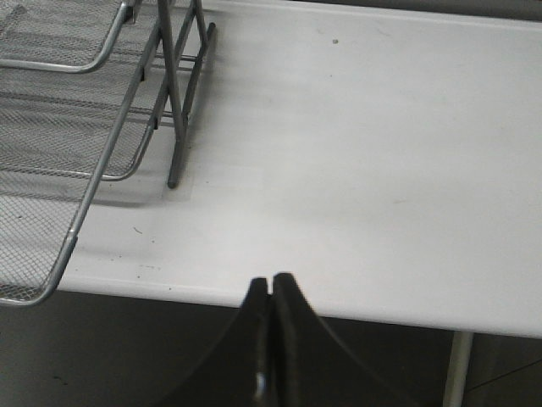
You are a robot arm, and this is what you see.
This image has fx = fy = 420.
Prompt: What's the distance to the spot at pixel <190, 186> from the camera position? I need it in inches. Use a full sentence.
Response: The camera is separated from the spot at pixel <190, 186> by 17.7 inches.

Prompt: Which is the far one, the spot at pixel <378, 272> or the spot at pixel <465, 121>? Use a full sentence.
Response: Ranking the spot at pixel <378, 272> and the spot at pixel <465, 121> by depth, the farther comes out as the spot at pixel <465, 121>.

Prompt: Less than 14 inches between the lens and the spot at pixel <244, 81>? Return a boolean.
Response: false

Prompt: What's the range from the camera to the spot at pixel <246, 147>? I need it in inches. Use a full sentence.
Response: The camera is separated from the spot at pixel <246, 147> by 19.0 inches.

